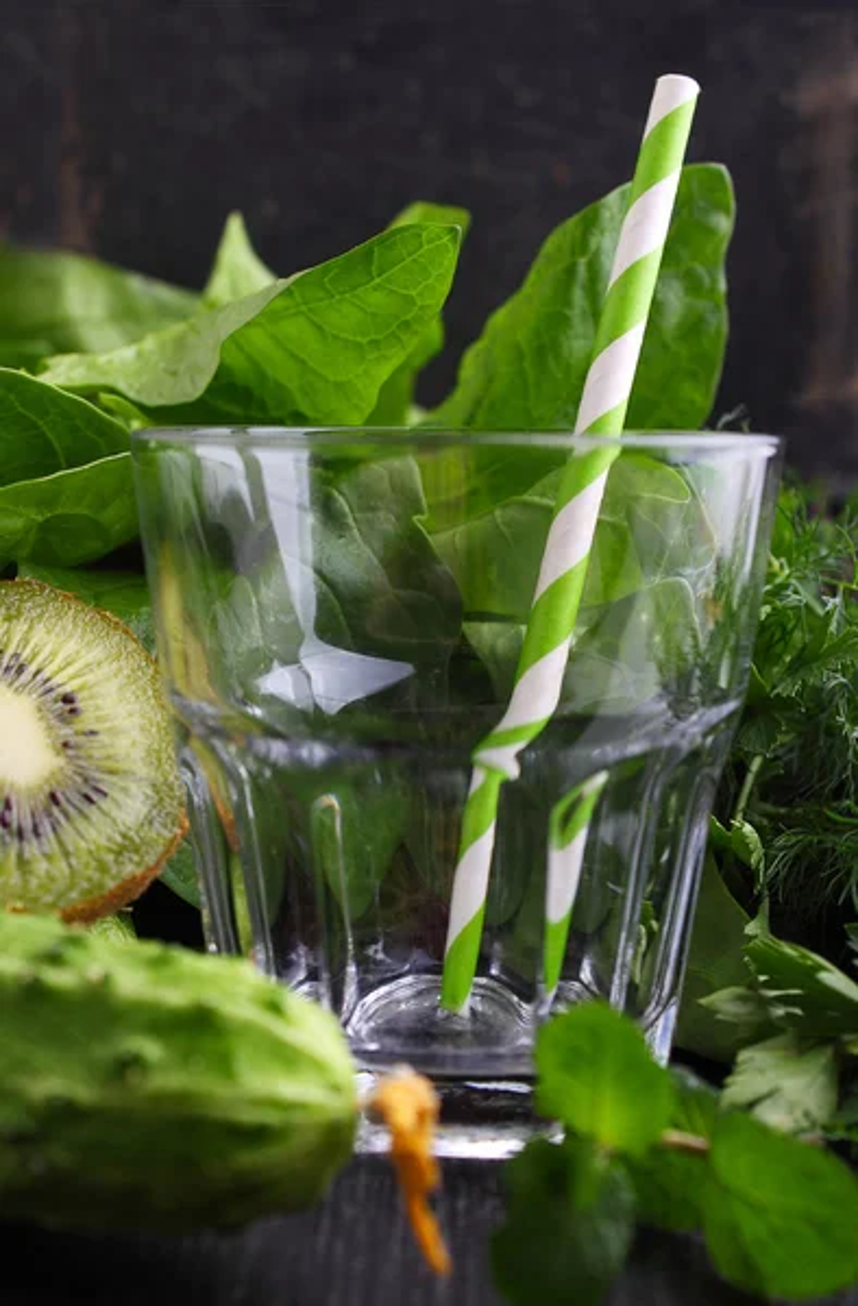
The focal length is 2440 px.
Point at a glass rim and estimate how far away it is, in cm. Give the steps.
Position in the image: (464, 438)
Edge pixels: (131, 432), (778, 438)
Apparent size = sqrt((778 - 131)^2 + (438 - 432)^2) = 647 px
Actual size ≈ 8.7 cm
Depth = focal length * actual size / apparent size = 2440 * 8.7 / 647 = 32.8 cm
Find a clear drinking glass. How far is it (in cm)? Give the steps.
Position in the image: (403, 697)
Edge pixels: (390, 436), (515, 1141)
Apparent size = sqrt((515 - 390)^2 + (1141 - 436)^2) = 716 px
Actual size ≈ 10.0 cm
Depth = focal length * actual size / apparent size = 2440 * 10.0 / 716 = 34.1 cm
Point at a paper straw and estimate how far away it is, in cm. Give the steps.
Position in the image: (571, 521)
Edge pixels: (447, 1004), (682, 77)
Apparent size = sqrt((682 - 447)^2 + (1004 - 77)^2) = 956 px
Actual size ≈ 13.4 cm
Depth = focal length * actual size / apparent size = 2440 * 13.4 / 956 = 34.2 cm
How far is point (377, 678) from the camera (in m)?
0.34
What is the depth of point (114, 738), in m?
0.37
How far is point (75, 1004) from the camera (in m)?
0.29
